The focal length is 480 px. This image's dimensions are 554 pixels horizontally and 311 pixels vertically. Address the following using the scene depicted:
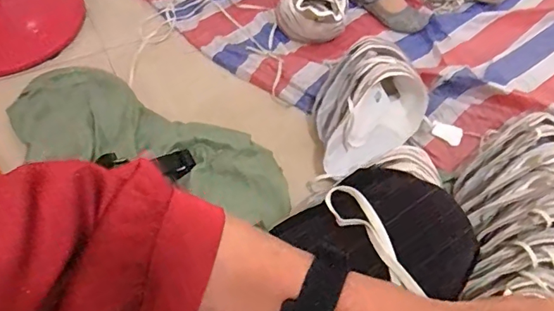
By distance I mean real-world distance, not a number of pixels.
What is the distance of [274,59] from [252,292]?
3.116ft

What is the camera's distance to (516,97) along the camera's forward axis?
42.64 inches

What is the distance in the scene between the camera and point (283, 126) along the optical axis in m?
1.075

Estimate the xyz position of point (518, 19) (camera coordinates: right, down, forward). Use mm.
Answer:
(687, -390, 1331)

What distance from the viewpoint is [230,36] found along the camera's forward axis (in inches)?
49.04

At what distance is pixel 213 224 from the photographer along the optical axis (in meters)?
0.300

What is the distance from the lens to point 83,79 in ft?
3.690

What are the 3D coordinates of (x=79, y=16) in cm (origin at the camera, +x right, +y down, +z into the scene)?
(-58.5, -41.2, 138.2)

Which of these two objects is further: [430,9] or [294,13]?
[430,9]

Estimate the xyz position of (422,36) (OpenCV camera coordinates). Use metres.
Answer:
(0.390, -0.321, 1.256)

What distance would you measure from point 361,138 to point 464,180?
0.220 meters

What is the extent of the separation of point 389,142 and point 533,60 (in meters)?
0.544

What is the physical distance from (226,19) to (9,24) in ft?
2.034

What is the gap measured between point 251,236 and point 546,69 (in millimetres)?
1218

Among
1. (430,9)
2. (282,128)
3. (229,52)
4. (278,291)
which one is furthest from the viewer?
(430,9)

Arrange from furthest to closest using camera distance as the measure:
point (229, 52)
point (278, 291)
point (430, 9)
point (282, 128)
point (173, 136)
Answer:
1. point (430, 9)
2. point (229, 52)
3. point (282, 128)
4. point (173, 136)
5. point (278, 291)

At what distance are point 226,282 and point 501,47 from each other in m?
1.226

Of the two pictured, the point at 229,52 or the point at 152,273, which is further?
the point at 229,52

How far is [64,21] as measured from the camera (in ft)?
4.499

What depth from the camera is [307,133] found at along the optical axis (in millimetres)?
1064

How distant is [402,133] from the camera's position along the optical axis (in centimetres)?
102.6

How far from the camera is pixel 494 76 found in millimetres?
1183

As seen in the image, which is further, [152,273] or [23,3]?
[23,3]
